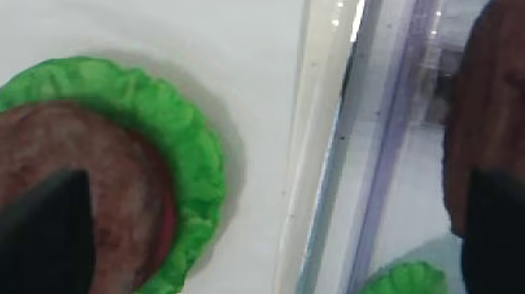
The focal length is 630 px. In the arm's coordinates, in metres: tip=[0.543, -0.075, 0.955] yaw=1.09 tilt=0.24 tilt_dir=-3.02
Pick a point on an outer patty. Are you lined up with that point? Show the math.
Outer patty: pixel (30, 141)
Going straight down, the gripper lands at: (327, 68)
Offset right in the picture ≈ -0.117 m
Offset up in the picture ≈ -0.025 m
Picture right, in the arm's axes = (cos(yaw), sin(yaw)) = (cos(1.09), sin(1.09)) = (0.462, 0.887)
Picture up, in the arm's axes = (-sin(yaw), cos(yaw)) = (-0.887, 0.462)
Move = offset right · picture right + offset up · picture up = -0.117 · (0.462, 0.887) + (-0.025) · (-0.887, 0.462) = (-0.032, -0.115) m
Target = tip + move = (0.543, -0.075) + (-0.032, -0.115) = (0.511, -0.190) m
Distance to move = √((-0.032)² + (-0.115)²) = 0.119 m
Lined up (within 0.02 m)? 0.119 ≥ 0.02, so no
